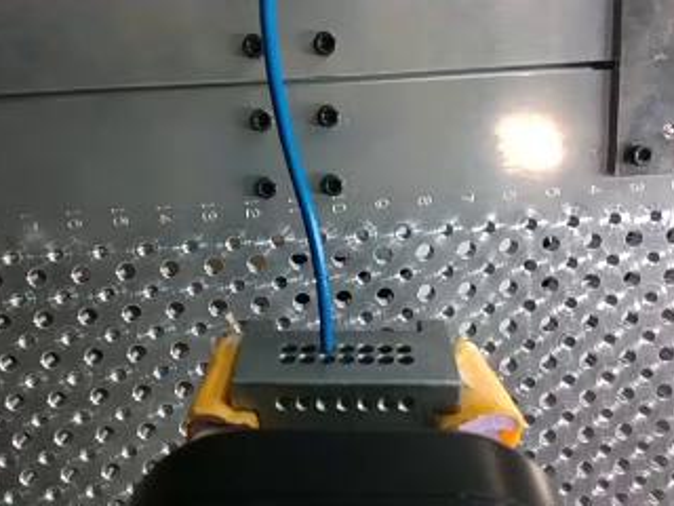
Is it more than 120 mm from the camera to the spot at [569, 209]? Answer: yes
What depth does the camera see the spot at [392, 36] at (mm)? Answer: 281 mm
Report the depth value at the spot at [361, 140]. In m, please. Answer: 0.29 m
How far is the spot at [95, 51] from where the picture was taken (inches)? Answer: 11 in
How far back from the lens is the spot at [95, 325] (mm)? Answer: 299 mm
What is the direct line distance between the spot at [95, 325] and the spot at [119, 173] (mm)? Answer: 73 mm
